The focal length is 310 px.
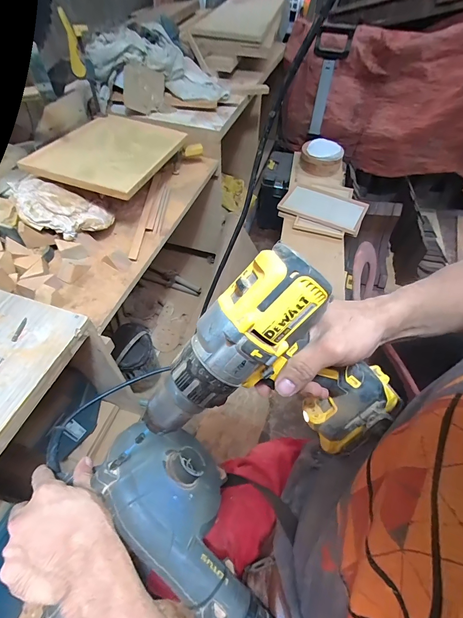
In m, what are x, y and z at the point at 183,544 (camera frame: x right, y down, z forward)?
(-0.048, 0.237, 0.306)

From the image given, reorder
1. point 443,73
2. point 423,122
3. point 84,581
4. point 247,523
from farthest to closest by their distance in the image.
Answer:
point 423,122, point 443,73, point 247,523, point 84,581

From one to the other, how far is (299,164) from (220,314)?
184.5cm

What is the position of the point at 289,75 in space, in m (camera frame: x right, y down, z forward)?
(0.349, -1.380, 1.852)

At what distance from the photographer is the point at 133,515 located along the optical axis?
0.991ft

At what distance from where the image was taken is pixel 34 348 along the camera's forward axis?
553 millimetres

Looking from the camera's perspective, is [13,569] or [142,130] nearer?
[13,569]

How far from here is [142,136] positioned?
101.3 cm

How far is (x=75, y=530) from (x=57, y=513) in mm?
24

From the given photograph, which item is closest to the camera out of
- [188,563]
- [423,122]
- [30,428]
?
[188,563]

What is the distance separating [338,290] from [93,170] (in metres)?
1.102

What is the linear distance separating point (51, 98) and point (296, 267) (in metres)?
0.886

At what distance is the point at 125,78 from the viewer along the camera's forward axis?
1.113 meters

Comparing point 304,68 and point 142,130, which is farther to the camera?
point 304,68

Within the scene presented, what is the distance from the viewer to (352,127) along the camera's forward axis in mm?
1873

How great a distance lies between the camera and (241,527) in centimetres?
41.5

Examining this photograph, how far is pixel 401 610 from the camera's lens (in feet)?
0.698

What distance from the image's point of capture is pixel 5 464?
856 mm

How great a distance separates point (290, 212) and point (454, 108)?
1331 mm

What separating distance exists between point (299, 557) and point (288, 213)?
1.446 meters

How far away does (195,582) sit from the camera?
290 millimetres

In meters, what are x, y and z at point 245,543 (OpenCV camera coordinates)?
(0.020, 0.318, 0.409)

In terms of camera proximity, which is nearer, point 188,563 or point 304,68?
point 188,563
